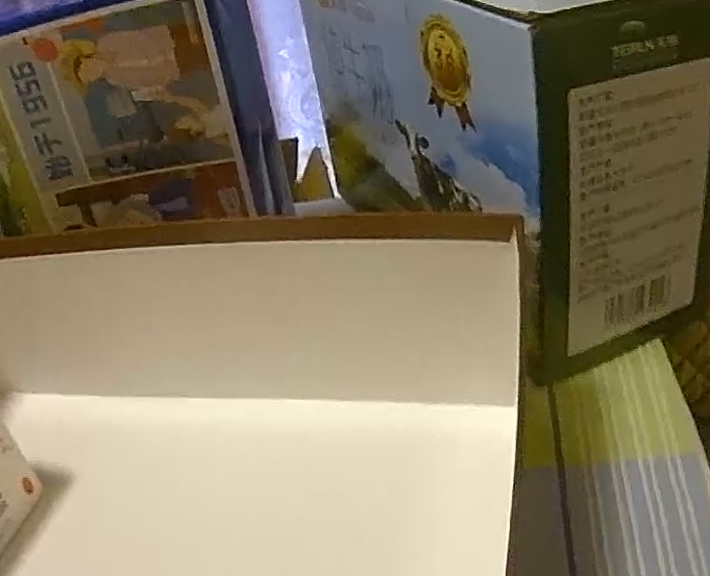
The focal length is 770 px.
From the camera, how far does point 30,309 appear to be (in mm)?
419

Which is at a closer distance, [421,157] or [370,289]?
[370,289]

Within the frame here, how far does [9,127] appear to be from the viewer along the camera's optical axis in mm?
402

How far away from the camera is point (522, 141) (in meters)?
0.336

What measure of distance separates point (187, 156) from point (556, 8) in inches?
8.34

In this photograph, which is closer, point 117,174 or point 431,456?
point 431,456

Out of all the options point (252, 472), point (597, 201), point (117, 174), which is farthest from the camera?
point (117, 174)

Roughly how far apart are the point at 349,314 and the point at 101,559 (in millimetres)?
173

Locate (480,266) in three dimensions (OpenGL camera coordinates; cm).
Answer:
(5.6, 1.1, -35.2)

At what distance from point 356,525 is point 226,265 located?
0.140 metres

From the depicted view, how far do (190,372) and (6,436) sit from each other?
4.27 inches

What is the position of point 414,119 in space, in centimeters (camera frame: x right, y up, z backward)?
(3.3, 9.5, -43.1)

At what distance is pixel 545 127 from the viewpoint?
0.325 metres

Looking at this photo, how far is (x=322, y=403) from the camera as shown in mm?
422

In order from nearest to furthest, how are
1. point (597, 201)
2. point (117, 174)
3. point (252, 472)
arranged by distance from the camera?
point (597, 201)
point (252, 472)
point (117, 174)

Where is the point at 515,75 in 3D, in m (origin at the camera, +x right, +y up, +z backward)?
(0.068, 0.092, -0.322)

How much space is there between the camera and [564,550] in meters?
0.328

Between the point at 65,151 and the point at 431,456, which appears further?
the point at 65,151

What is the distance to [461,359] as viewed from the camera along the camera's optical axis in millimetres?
386

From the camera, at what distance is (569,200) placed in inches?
13.78

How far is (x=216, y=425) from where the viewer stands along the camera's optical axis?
1.381ft

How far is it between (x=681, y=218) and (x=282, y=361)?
0.226m

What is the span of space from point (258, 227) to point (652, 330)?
227 millimetres
